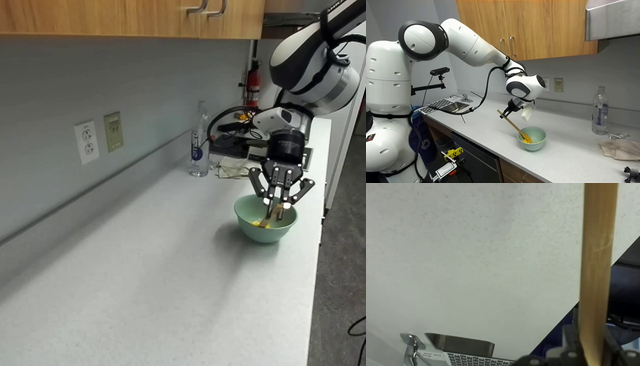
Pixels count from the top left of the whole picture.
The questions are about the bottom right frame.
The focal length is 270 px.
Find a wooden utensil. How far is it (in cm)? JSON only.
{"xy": [597, 263], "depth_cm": 12.8}
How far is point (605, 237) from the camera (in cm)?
12.3
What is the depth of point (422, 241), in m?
0.401
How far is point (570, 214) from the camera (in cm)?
31.4
